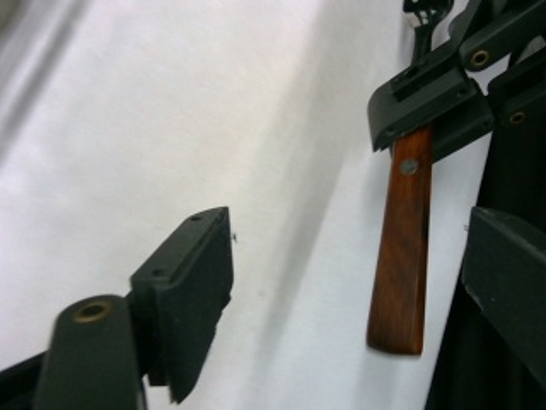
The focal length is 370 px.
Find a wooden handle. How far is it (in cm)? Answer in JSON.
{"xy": [394, 328], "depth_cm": 10.7}
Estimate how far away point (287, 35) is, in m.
0.196
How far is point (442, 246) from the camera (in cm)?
18.5
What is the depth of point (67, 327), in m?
0.060
